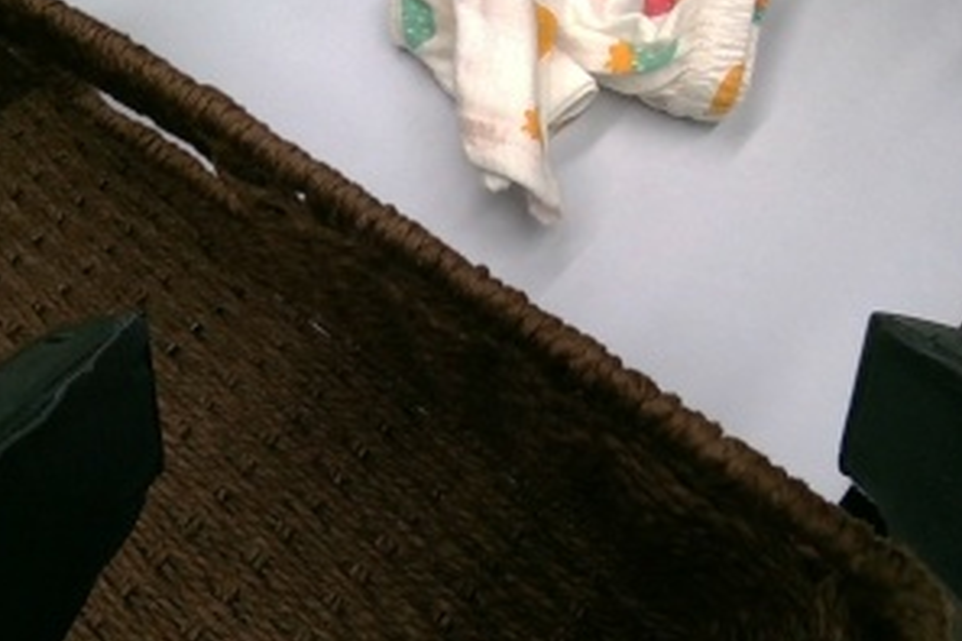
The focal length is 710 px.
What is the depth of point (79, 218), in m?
0.271
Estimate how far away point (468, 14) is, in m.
0.235
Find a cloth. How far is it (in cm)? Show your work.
Pixel: (539, 17)
Endpoints: (435, 79), (746, 79)
Size in pixels = 746 - 435 = 311 px
Actual size ~ 11.4 cm
Depth = focal length * actual size / size in pixels = 710 * 11.4 / 311 = 26.0 cm
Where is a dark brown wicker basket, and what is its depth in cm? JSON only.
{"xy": [458, 529], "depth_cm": 21.0}
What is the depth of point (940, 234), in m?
0.237
